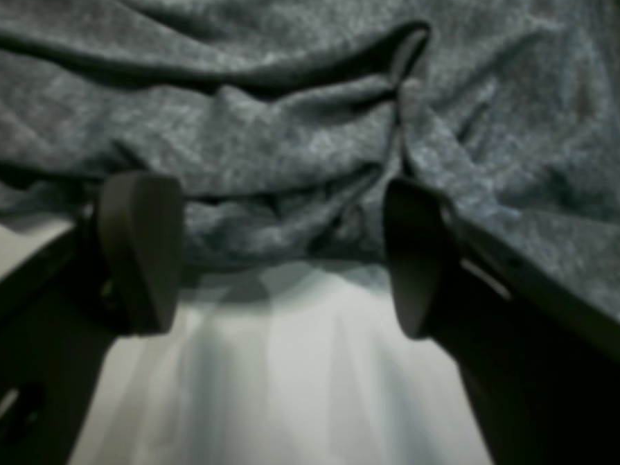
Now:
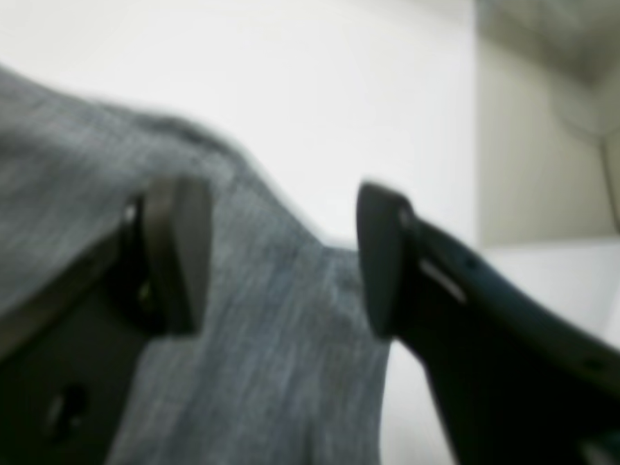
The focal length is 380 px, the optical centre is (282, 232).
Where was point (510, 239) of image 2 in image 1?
out of view
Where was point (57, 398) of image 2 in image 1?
on the gripper
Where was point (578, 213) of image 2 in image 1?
out of view
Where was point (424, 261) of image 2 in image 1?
on the gripper
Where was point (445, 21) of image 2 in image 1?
out of view
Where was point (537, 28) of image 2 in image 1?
out of view
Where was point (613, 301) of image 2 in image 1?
out of view
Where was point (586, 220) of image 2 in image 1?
out of view
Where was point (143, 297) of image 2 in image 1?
on the gripper
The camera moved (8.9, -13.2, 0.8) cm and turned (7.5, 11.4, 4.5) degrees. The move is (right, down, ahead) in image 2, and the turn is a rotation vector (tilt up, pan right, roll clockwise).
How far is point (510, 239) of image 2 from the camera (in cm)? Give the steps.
Match in image 1: out of view, so can't triangulate
Depth by eye ~ 31.8 cm
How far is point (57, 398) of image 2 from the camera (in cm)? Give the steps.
Match in image 1: it moves with the camera, so can't triangulate
Depth by eye ~ 6.4 cm
